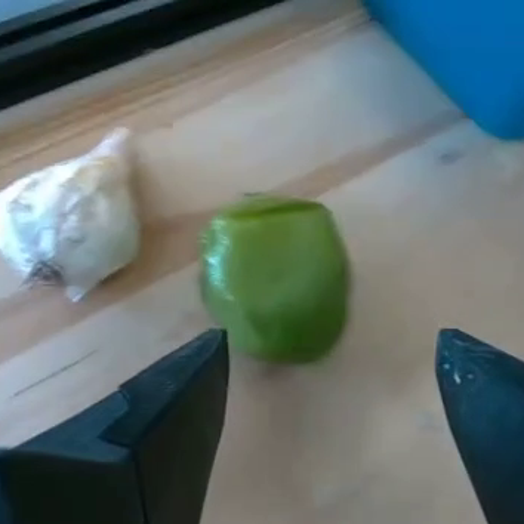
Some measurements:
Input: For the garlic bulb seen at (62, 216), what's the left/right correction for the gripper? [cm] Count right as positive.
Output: -7.4
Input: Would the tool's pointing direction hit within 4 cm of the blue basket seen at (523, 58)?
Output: no
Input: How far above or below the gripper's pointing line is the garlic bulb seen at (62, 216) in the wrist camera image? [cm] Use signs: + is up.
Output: 2.4
